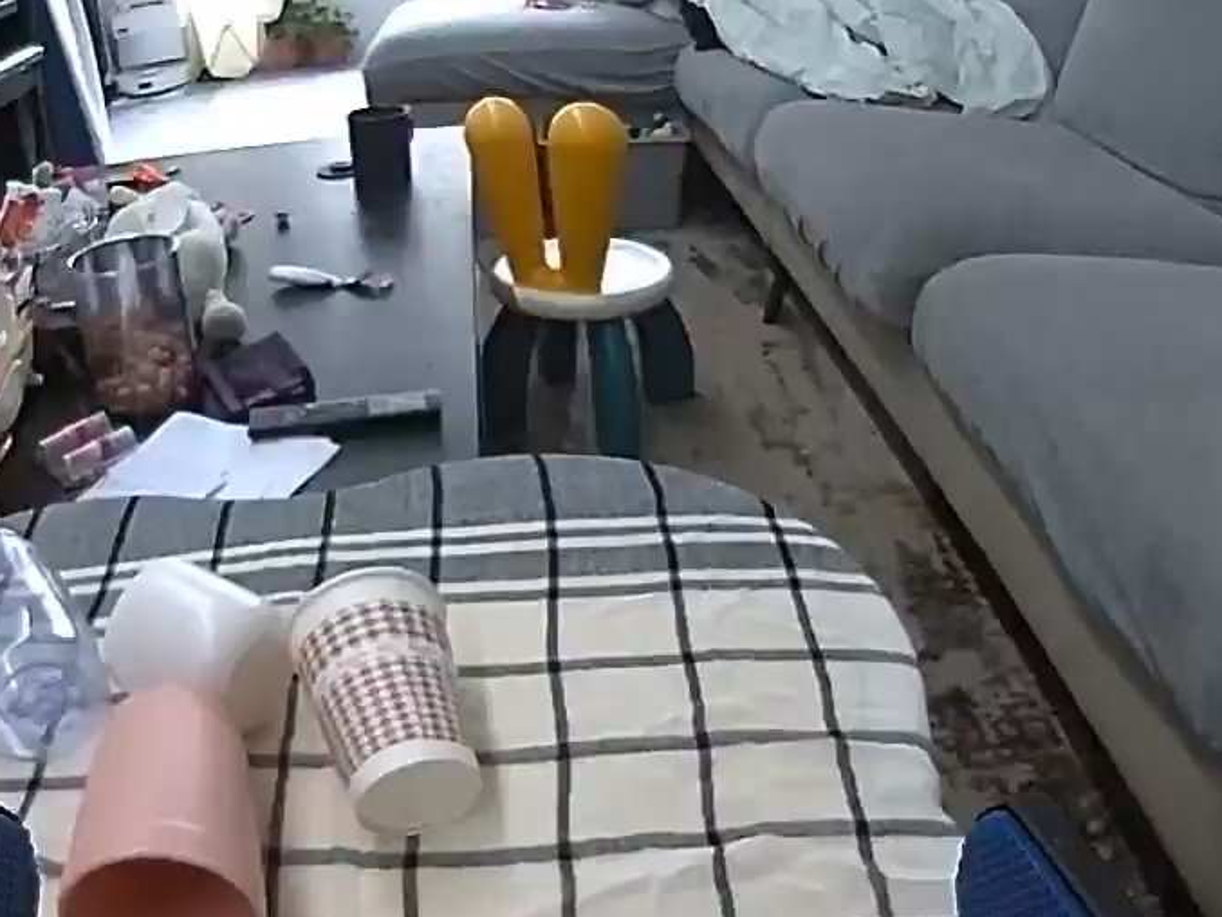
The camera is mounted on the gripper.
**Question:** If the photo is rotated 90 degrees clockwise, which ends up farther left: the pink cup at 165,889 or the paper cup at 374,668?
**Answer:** the pink cup

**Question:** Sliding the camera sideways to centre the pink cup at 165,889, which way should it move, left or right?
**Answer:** left

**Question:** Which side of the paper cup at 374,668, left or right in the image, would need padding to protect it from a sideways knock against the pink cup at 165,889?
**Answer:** left

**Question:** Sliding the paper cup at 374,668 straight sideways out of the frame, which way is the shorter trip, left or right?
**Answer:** left

